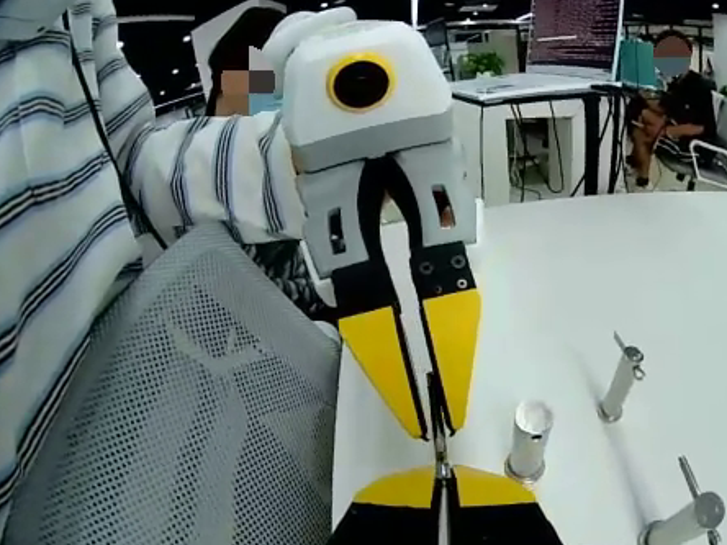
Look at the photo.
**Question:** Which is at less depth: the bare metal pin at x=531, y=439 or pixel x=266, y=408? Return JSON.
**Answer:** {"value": "bare metal pin at x=531, y=439"}

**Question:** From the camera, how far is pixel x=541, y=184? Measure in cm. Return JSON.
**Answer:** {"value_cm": 208.4}

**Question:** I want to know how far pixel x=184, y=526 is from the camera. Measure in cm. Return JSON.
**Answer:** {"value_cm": 14.2}

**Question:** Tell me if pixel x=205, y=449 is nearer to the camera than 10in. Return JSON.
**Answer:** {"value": true}

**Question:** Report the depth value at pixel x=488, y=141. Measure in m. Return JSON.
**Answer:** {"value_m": 1.696}

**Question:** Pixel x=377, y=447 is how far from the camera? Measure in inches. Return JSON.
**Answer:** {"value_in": 8.5}

